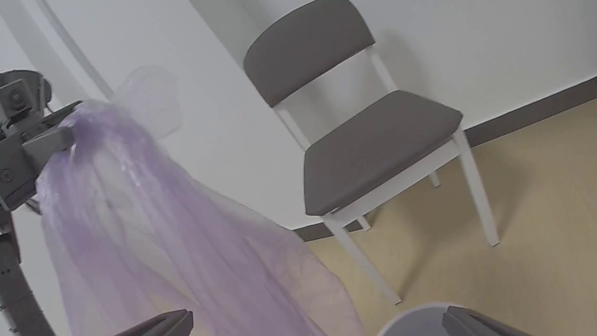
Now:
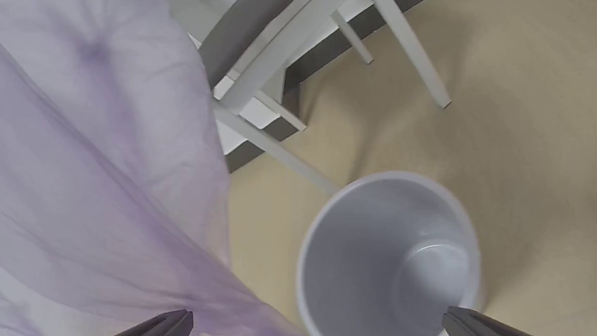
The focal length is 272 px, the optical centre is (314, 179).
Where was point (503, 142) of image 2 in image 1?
[533, 286]
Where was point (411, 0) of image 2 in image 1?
[482, 138]
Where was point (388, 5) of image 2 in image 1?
[471, 170]
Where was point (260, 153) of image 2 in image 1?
[330, 235]
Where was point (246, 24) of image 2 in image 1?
[371, 167]
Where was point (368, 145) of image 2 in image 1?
[423, 261]
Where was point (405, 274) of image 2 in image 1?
out of view
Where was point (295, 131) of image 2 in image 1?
[361, 228]
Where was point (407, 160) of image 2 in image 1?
[454, 283]
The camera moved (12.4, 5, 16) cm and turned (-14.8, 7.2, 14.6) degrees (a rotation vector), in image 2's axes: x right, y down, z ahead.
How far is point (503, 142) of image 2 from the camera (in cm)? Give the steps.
In image 1: (533, 286)
Lens distortion: too large to triangulate
Depth by eye ≈ 46.2 cm
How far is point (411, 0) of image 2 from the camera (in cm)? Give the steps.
In image 1: (482, 138)
Lens distortion: too large to triangulate
Depth by eye ≈ 82.1 cm
